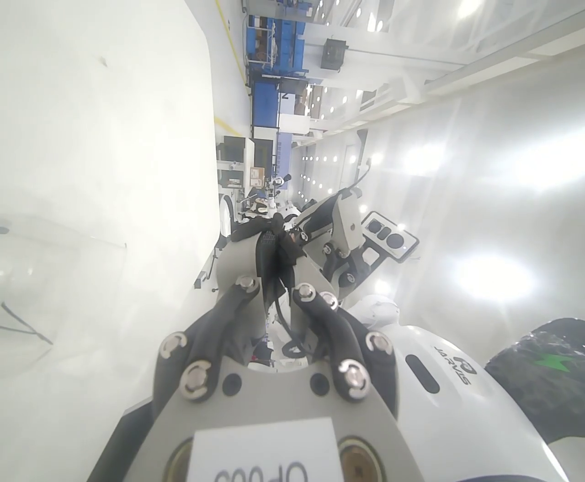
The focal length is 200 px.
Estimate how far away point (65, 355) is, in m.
0.192
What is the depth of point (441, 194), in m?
4.044
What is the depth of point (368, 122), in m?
5.778
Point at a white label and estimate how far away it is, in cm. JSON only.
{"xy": [299, 451], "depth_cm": 4.7}
